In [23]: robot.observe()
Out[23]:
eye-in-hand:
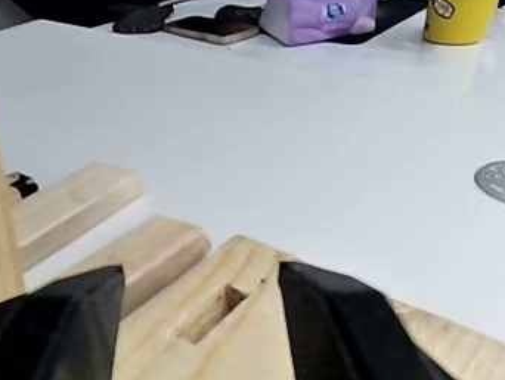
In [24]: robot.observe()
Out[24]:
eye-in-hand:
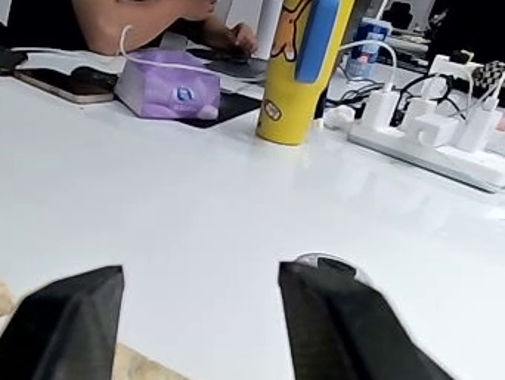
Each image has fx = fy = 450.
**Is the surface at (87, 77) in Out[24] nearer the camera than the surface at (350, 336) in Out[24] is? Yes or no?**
No

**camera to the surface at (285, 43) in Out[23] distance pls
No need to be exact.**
0.62 m

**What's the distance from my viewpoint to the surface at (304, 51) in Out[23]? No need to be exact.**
0.59 m

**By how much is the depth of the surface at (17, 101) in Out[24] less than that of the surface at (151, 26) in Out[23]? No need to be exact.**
0.17 m

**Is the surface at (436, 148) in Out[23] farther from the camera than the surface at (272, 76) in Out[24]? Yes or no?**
No

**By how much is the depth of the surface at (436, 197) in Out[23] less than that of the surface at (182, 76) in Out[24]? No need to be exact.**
0.32 m

